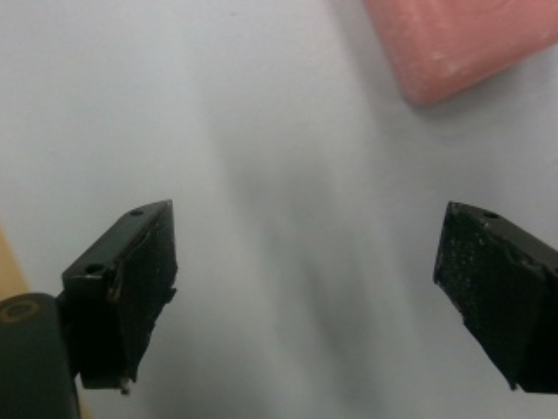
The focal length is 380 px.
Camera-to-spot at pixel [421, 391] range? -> I'd estimate 6.8 in.
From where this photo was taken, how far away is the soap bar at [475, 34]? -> It's about 4.5 in away.
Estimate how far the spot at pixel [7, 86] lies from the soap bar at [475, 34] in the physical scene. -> It's about 6.8 in.
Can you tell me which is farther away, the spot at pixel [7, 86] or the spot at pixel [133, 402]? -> The spot at pixel [133, 402] is more distant.
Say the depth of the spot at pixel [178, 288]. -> Somewhere near 6.5 in.
